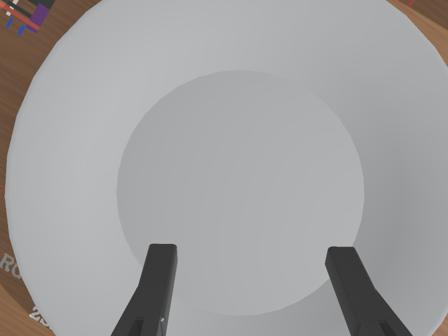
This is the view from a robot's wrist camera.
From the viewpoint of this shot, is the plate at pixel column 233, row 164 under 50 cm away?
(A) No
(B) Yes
B
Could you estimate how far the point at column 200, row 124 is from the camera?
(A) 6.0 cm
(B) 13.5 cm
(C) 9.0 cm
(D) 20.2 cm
D
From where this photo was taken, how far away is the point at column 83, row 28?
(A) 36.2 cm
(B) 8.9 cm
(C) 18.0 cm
C
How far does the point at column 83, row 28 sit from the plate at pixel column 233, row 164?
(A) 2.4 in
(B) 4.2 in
B
